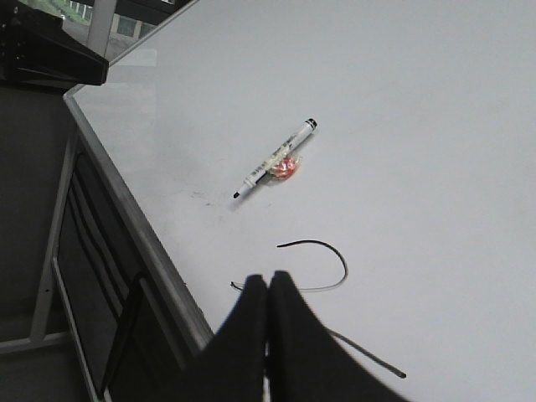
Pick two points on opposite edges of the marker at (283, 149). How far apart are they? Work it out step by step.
Physical size ≈ 13.5 cm
Edge pixels: (233, 197), (314, 121)
Size in the image = √((314 - 233)² + (197 - 121)²) = 111 px
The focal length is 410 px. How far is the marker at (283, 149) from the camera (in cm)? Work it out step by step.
Depth = focal length · physical size / size in the image = 410 · 13.5 / 111 = 49.9 cm
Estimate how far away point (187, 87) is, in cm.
66.6
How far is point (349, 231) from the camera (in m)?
0.412
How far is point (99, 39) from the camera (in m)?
0.788
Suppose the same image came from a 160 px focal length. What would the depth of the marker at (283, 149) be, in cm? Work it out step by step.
Depth = focal length · physical size / size in the image = 160 · 13.5 / 111 = 19.5 cm
